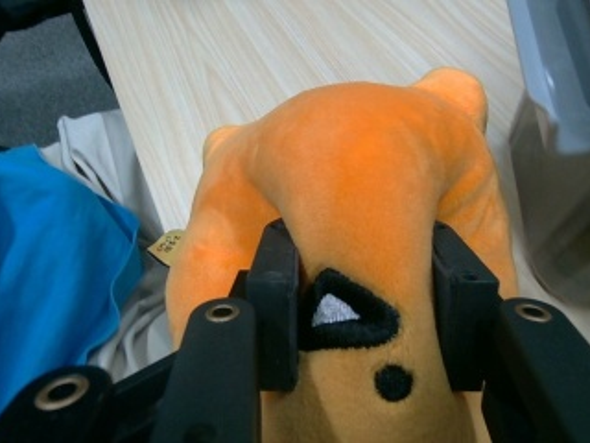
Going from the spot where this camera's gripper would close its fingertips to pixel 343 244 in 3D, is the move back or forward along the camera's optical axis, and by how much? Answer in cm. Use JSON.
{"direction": "back", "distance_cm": 3.8}

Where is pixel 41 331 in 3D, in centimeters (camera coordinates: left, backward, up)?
(15.0, -24.7, -6.5)

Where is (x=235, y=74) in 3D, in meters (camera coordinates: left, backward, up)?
(0.043, -0.295, 0.107)

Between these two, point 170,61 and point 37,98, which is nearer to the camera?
point 170,61

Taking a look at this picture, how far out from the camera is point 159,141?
0.270 meters

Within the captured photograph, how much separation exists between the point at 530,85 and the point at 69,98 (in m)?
1.445

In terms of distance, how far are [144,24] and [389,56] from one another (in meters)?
0.202

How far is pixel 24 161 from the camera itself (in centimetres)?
27.9

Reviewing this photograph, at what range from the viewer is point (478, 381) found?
0.072 meters

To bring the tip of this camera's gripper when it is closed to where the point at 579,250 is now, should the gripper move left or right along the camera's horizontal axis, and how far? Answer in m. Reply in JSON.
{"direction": "right", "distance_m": 0.103}

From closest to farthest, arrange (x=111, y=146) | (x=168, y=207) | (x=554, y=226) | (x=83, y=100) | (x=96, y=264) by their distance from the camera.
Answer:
(x=554, y=226) < (x=168, y=207) < (x=96, y=264) < (x=111, y=146) < (x=83, y=100)

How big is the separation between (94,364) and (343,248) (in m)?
0.258

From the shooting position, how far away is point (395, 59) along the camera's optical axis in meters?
0.286

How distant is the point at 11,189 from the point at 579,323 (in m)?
0.330

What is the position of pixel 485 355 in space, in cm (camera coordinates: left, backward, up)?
(-3.5, -7.1, -2.4)

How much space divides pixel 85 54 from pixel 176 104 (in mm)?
1359

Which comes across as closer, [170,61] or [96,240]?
[96,240]

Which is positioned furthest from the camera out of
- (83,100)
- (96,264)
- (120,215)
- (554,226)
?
(83,100)

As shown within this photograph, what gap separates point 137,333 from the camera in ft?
0.944

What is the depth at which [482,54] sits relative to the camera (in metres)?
0.280

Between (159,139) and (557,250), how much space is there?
0.240m

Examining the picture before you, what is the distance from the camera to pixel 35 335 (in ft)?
0.808

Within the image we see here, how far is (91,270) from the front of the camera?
0.876 ft

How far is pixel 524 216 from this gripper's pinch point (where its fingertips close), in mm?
150

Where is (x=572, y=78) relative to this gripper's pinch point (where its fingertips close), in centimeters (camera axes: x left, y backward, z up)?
(-7.3, -1.0, 5.2)

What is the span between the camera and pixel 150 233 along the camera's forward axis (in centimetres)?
31.6
